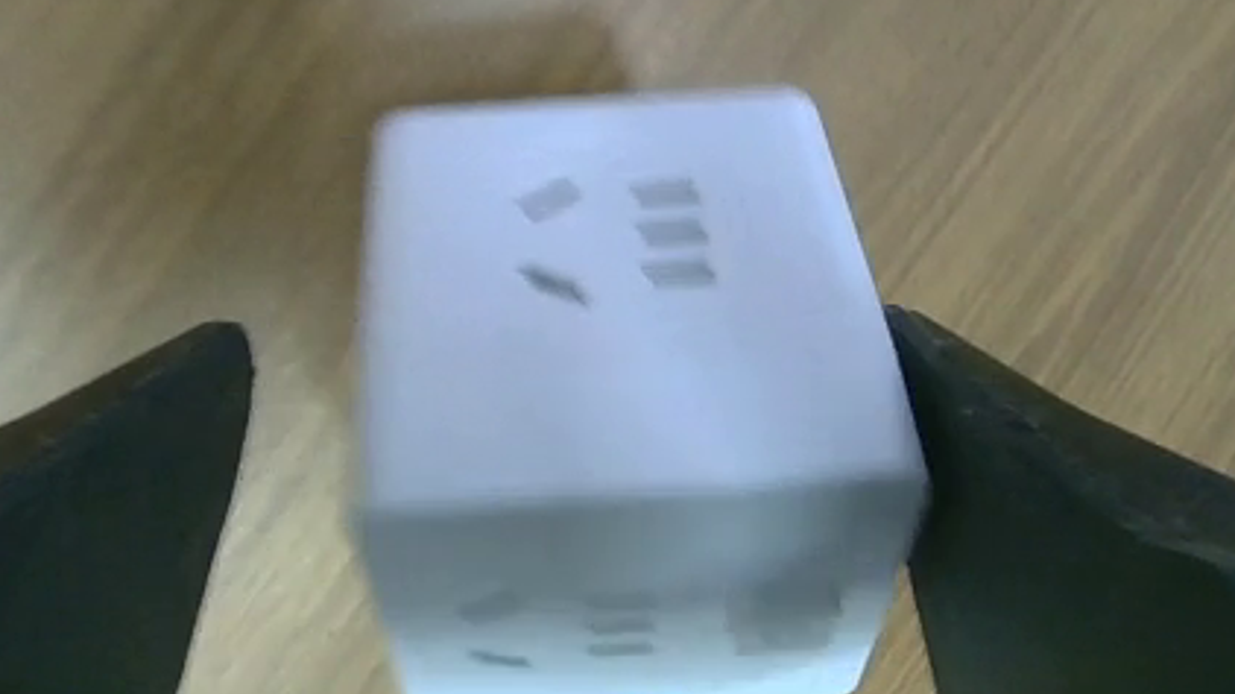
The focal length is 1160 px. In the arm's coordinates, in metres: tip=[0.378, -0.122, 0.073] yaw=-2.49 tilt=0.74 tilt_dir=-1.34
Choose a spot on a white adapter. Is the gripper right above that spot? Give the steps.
White adapter: at (642, 487)
Going straight down, the gripper lands at: (559, 345)
Offset right in the image ≈ -0.004 m
Offset up in the image ≈ -0.002 m
Image right, in the arm's axes = (cos(yaw), sin(yaw)) = (cos(-2.49), sin(-2.49)) = (-0.795, -0.606)
Image up, in the arm's axes = (-sin(yaw), cos(yaw)) = (0.606, -0.795)
Move = offset right × image right + offset up × image up = -0.004 × (-0.795, -0.606) + (-0.002) × (0.606, -0.795) = (0.002, 0.004) m
Target = tip + move = (0.378, -0.122) + (0.002, 0.004) = (0.380, -0.118) m
Length of the move = √(0.002² + 0.004²) = 0.004 m
Lined up (within 0.02 m)? 0.004 < 0.02, so yes
